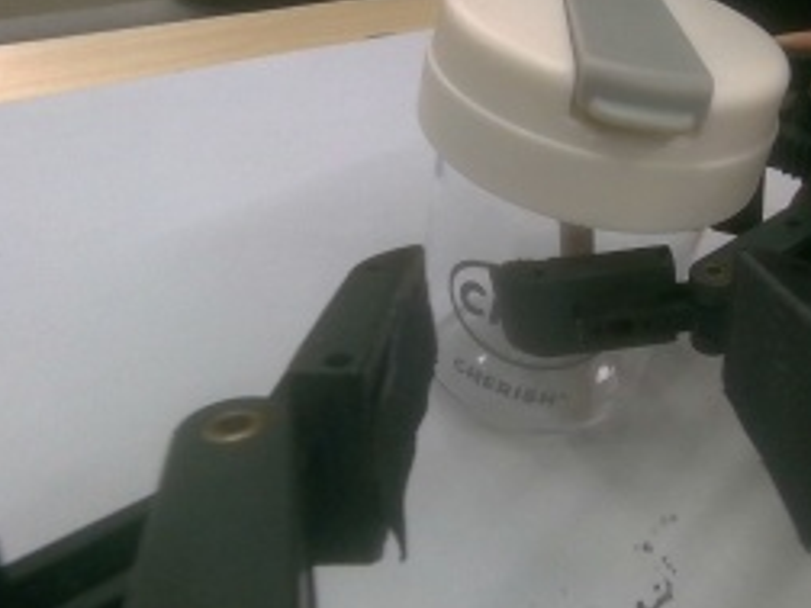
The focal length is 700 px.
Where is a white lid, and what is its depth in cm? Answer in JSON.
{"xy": [642, 162], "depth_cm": 13.5}
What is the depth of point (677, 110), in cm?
12.9
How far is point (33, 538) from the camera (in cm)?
15.4
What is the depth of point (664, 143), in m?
0.13
